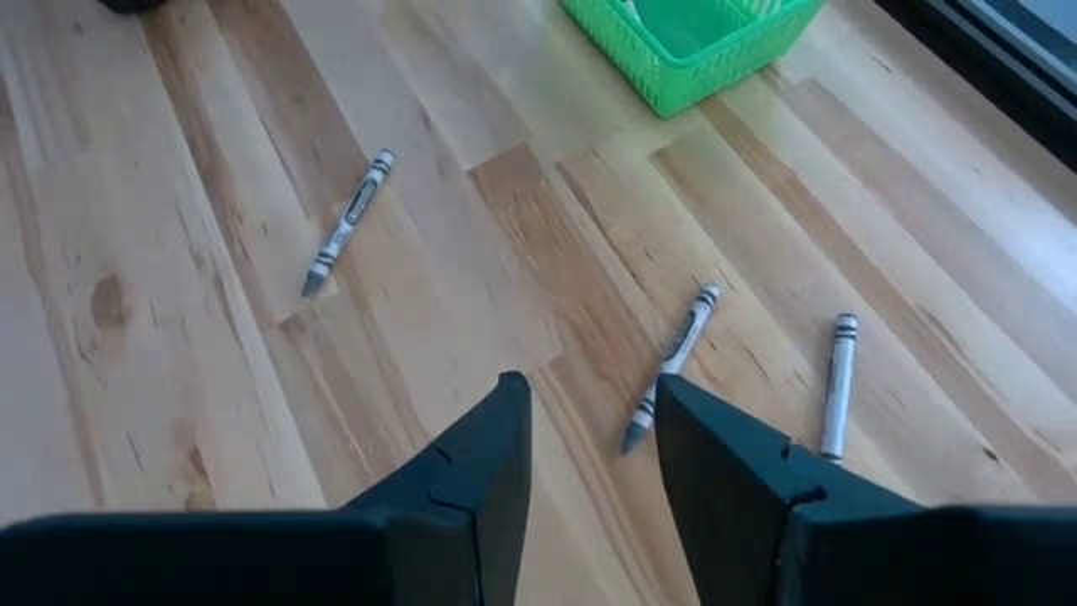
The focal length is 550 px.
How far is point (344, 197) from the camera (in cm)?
30.1
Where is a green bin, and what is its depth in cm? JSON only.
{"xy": [682, 66], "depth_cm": 25.6}
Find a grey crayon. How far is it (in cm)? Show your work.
Pixel: (379, 169)
Opposite edges: (305, 294), (390, 151)
Size in pixels = sqrt((390 - 305)^2 + (294 - 151)^2) = 166 px
True size: about 9.3 cm
Distance = focal length * true size / size in pixels = 550 * 9.3 / 166 = 30.8 cm
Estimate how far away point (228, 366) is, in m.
0.27
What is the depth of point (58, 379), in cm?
26.8
